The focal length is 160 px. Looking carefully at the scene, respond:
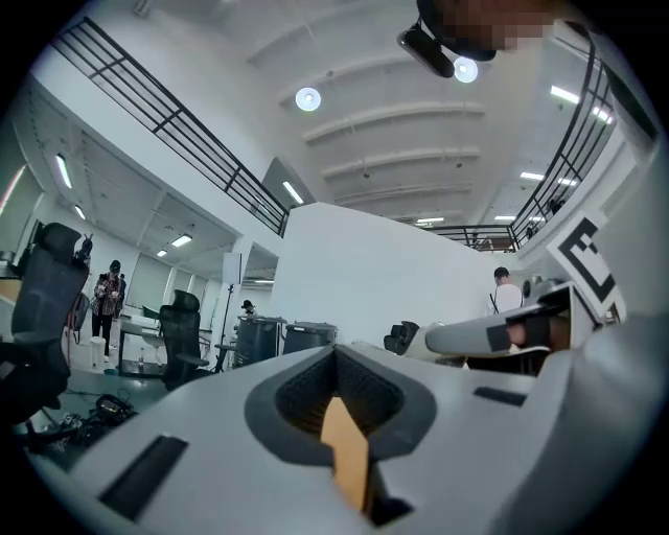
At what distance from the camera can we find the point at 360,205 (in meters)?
7.39

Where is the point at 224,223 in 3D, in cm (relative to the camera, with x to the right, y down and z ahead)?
(-186.3, -74.6, 224.5)

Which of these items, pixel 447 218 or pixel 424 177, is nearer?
pixel 424 177

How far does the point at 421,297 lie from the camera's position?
2193mm

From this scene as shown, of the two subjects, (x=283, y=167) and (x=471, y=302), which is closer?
(x=471, y=302)

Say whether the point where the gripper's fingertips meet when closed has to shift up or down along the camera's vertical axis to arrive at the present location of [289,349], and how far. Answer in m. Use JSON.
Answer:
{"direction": "down", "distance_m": 0.948}

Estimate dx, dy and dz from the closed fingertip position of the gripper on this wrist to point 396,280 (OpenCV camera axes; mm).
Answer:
(947, 148, 2308)

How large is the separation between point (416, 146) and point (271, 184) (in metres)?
5.54

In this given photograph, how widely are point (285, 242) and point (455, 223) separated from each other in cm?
902.5

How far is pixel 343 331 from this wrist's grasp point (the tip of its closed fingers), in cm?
247.8

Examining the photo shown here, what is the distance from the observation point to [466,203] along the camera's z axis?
6.26 metres

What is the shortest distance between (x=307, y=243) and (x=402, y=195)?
5633 millimetres

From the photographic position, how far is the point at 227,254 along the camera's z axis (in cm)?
187.1

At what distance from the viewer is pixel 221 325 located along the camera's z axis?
2100 mm

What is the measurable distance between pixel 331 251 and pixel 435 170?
5.90 metres

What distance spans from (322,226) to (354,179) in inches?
160.85

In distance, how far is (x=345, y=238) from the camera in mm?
3042

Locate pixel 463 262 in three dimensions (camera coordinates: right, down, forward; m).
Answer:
(2.040, -0.083, 2.142)

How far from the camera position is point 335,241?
309.9 centimetres

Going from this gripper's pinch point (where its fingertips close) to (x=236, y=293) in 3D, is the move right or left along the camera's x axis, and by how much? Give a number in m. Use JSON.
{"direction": "left", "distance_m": 1.617}

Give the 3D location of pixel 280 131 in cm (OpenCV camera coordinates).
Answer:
(-160.4, -393.1, 354.3)

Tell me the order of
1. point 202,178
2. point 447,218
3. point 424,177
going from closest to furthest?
point 202,178, point 424,177, point 447,218

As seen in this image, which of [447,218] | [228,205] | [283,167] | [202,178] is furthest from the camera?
[447,218]

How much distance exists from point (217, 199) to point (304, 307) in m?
2.38

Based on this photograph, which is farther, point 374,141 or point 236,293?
point 374,141

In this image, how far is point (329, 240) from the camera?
315.0 cm

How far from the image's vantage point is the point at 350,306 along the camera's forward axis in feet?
8.23
